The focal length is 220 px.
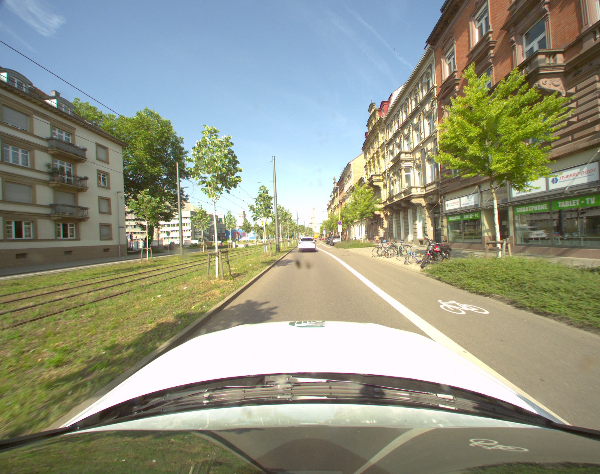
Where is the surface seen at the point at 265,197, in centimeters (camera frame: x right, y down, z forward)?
(-308, -303, 1783)

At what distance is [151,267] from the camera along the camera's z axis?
607 inches

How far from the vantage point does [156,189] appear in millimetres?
34532

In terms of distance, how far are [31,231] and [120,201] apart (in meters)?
10.4

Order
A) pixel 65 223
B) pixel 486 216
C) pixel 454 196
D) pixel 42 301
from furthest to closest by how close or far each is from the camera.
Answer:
pixel 65 223, pixel 454 196, pixel 486 216, pixel 42 301

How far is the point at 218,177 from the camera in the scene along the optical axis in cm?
759

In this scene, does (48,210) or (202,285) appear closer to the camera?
(202,285)

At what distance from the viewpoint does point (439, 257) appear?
31.9 ft

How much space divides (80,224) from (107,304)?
26.6 meters

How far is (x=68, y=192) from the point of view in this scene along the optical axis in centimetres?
2334

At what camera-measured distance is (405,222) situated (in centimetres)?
2543

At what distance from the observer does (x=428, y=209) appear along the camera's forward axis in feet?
67.8

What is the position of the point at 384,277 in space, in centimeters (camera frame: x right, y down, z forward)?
(289, 148, 806)

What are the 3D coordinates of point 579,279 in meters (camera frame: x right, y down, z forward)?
(5.25, 0.83, 4.29)

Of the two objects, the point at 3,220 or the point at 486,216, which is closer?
the point at 486,216

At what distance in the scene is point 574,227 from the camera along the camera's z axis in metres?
9.92

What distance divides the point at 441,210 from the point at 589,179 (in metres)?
9.78

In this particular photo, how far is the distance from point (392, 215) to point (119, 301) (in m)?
28.9

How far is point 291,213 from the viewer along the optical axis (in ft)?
125

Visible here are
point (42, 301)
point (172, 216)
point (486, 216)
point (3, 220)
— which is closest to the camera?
point (42, 301)

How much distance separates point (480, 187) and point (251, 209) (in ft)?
51.6

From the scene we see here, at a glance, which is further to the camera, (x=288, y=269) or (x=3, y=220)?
(x=3, y=220)

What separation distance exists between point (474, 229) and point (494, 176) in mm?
9515
